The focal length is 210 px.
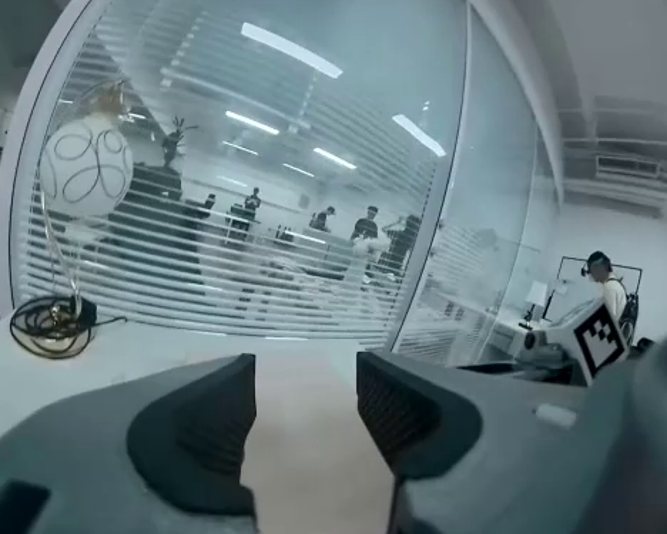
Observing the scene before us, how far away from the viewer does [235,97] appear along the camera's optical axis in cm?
33.5

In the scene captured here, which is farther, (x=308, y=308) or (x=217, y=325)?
(x=308, y=308)

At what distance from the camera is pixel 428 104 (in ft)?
1.826

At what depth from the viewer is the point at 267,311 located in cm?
50.5

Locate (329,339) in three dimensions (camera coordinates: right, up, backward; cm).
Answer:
(-0.8, -21.2, -61.6)

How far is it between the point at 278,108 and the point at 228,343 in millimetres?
529

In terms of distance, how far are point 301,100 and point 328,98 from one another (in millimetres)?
71

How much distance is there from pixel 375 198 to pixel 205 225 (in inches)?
17.22

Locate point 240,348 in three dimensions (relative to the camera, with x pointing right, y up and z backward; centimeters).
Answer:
(-19.8, -18.0, -42.7)

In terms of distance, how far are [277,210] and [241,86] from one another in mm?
282

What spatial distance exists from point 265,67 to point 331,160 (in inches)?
10.32

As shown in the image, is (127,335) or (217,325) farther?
(217,325)

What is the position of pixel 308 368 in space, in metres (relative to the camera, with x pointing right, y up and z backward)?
(-0.052, -0.226, -0.456)

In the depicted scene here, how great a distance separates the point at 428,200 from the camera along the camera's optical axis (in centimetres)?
67.4

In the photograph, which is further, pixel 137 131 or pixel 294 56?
pixel 294 56

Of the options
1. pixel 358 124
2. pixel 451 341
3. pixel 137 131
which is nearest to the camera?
pixel 137 131

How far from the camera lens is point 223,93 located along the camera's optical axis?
1.046 ft

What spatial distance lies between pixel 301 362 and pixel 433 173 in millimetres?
685

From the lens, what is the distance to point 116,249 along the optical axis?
0.296 m

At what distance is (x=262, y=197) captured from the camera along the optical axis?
17.06 inches

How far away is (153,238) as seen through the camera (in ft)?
1.094

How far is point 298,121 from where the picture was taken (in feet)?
1.371

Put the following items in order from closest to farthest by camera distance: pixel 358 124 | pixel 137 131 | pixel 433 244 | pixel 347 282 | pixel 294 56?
pixel 137 131
pixel 294 56
pixel 358 124
pixel 347 282
pixel 433 244
